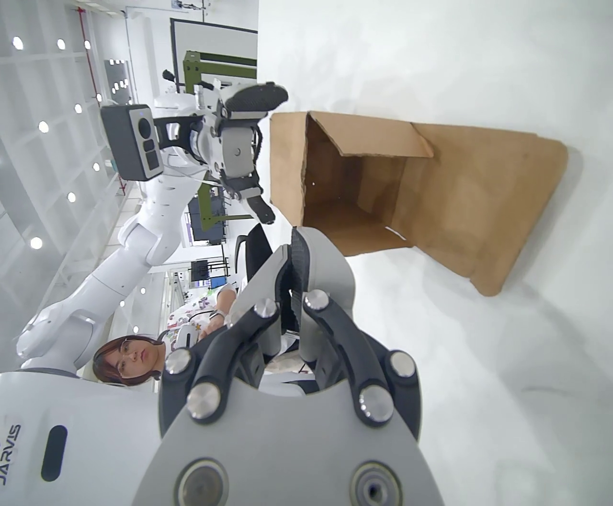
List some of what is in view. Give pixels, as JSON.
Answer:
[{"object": "green steel rack", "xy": [220, 59]}]

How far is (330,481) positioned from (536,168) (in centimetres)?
13.8

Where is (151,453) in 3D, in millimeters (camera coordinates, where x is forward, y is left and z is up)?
(324, 247, -344)

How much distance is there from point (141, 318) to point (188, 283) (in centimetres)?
110.5

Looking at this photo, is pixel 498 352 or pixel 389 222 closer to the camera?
pixel 498 352

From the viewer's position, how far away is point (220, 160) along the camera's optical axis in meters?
0.255

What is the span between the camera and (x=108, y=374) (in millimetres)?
726

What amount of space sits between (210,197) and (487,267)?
1080mm

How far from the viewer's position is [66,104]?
3907 mm

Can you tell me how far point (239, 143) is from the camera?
249 mm

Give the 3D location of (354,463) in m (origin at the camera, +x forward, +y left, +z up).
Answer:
(0.046, -0.011, -0.049)

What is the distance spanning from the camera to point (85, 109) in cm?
437.4

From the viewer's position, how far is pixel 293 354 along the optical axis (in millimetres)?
906

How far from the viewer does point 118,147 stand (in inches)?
7.76

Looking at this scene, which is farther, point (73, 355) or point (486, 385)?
point (73, 355)

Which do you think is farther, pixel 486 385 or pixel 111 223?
pixel 111 223

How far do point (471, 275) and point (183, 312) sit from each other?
3.505 feet

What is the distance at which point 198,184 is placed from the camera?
0.413 meters
